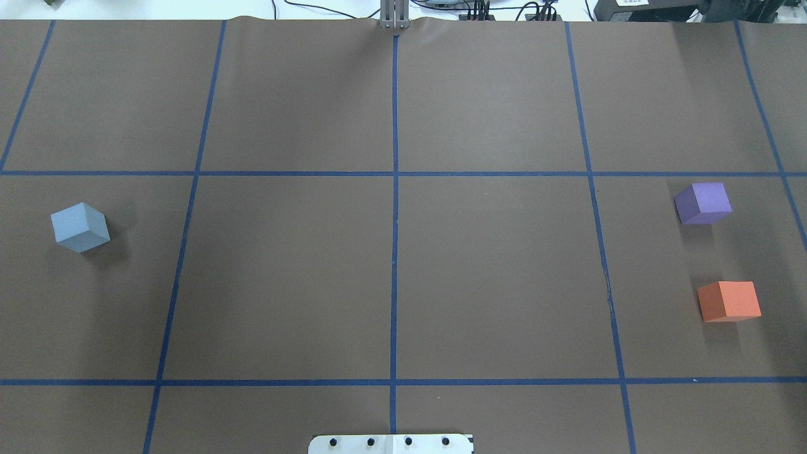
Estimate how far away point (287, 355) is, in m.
0.77
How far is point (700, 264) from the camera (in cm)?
83.8
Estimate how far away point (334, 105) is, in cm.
96.1
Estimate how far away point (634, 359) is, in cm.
78.0
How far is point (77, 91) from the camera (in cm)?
96.6
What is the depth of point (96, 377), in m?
0.75
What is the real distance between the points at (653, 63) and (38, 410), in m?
1.40
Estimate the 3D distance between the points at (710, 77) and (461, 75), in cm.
56.0
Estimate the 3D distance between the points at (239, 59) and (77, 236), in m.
0.49
